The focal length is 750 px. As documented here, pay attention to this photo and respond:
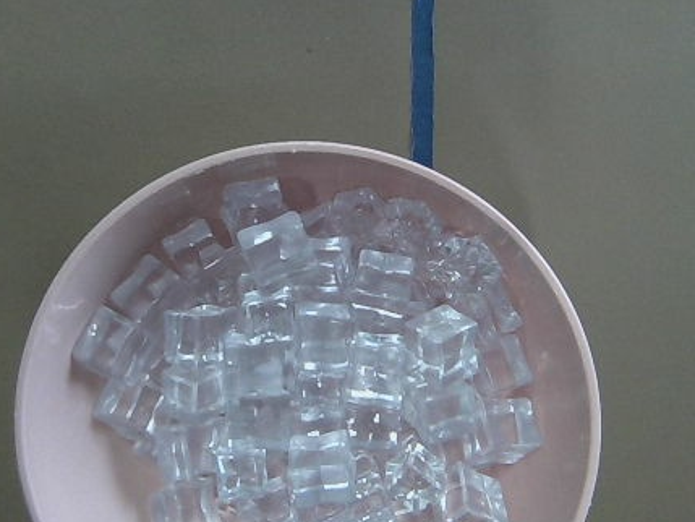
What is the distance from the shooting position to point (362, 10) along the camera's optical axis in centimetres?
33.0

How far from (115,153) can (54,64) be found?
49mm

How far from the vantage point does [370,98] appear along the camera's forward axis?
337 millimetres

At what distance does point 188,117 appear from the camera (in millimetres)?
338

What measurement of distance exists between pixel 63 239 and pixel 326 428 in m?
0.153

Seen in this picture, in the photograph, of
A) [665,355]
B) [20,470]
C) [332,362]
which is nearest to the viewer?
[20,470]

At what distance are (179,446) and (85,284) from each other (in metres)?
0.083

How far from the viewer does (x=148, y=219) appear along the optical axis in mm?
269

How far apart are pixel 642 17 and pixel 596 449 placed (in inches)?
7.57

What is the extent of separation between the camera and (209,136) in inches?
13.36

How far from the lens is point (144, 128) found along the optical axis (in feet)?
1.111

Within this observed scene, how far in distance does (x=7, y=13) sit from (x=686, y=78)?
308 millimetres

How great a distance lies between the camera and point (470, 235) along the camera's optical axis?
286mm

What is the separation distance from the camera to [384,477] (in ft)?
1.014

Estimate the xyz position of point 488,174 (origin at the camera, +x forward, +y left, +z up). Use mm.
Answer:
(344, -64, 40)

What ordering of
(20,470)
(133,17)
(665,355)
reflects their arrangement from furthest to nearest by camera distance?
(665,355) → (133,17) → (20,470)

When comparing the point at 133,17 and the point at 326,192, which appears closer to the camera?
the point at 326,192

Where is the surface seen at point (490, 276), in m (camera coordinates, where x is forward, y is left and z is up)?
(0.290, -0.054, -0.006)

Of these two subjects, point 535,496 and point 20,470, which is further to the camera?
point 535,496

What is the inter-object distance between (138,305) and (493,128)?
17.4 cm

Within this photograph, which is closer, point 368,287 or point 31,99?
point 368,287

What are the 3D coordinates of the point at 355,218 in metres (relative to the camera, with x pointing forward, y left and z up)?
(0.302, -0.003, 0.017)

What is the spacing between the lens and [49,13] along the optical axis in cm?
33.0
